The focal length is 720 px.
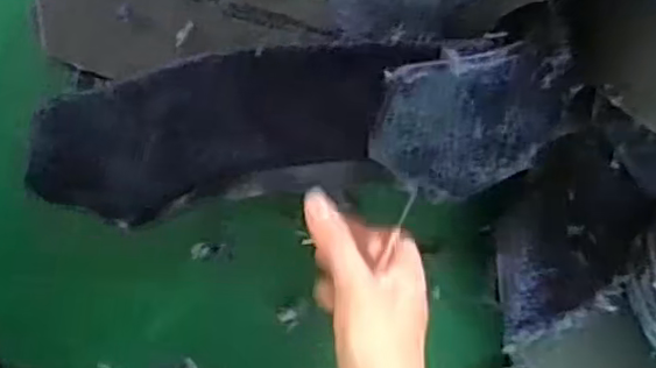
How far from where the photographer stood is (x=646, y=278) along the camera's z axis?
0.476 meters

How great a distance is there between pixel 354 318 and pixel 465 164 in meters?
0.112

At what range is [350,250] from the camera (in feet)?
1.276

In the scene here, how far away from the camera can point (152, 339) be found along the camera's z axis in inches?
20.71

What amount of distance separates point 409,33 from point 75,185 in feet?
0.787

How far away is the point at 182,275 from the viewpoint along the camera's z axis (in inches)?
20.77

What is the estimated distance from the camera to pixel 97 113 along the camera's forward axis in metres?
0.465

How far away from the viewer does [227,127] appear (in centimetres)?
46.9

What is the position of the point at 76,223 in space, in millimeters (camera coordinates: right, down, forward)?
(-183, 27, 521)

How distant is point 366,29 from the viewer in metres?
0.422

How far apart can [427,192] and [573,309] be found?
0.407 feet

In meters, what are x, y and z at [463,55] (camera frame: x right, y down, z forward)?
(0.072, -0.070, 0.391)

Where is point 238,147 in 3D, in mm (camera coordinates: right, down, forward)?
(-59, -25, 471)

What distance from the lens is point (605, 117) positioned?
1.636ft

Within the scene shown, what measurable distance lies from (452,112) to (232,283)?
215 millimetres

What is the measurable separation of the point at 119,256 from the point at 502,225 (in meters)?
0.270

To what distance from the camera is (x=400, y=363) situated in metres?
0.370

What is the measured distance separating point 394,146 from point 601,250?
0.165 m
